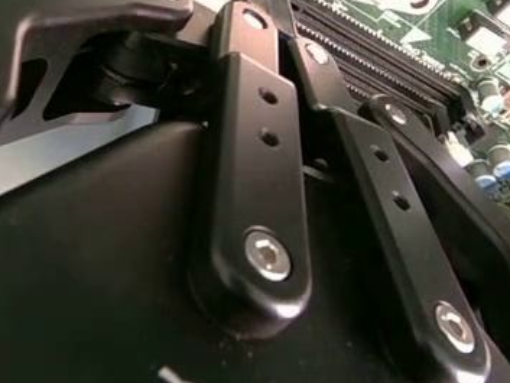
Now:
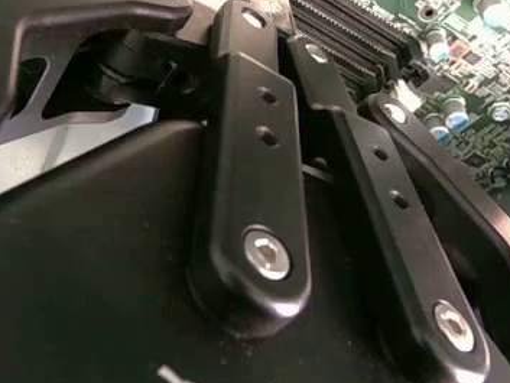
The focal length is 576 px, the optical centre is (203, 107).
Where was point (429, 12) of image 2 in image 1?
[483, 62]
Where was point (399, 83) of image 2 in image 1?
[449, 136]
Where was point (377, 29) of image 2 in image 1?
[426, 80]
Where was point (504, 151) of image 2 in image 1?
out of view
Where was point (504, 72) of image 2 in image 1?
out of view
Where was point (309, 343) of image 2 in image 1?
on the gripper
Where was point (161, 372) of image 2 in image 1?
on the gripper
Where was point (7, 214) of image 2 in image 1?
on the gripper
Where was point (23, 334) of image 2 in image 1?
on the gripper
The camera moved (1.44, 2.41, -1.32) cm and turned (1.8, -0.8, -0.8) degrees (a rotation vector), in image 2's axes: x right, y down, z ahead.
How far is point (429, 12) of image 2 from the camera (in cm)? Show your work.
In image 1: (483, 62)
Lens distortion: small
Without the rotation = (483, 62) rotated by (-1.8, 0.8, 0.8) degrees = (493, 84)
Shift in y = 84 − 12 = 72 px
Pixels from centre = 84 − 107 = -23 px
Depth = (focal length × move down − pixels from centre × move ahead) / shift = (576 × 2.41 − (-23) × (-1.32)) / 72 = (1388.16 − 30.36) / 72 = 1357.8 / 72 = 18.9 cm
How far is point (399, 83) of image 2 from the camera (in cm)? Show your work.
In image 1: (449, 136)
Lens distortion: small
Without the rotation = (449, 136) rotated by (-1.8, 0.8, 0.8) degrees = (459, 158)
Shift in y = 158 − 83 = 75 px
Pixels from centre = 158 − 107 = 51 px
Depth = (focal length × move down − pixels from centre × move ahead) / shift = (576 × 2.41 − 51 × (-1.32)) / 75 = (1388.16 − (-67.32)) / 75 = 1455.48 / 75 = 19.4 cm
